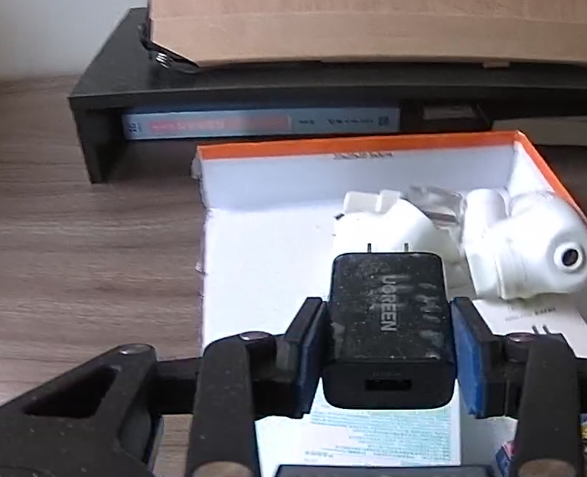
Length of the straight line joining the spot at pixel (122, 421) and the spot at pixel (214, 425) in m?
0.015 m
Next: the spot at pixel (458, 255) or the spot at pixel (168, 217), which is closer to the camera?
the spot at pixel (458, 255)
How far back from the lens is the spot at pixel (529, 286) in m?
0.254 m
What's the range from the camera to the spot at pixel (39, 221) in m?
0.384 m
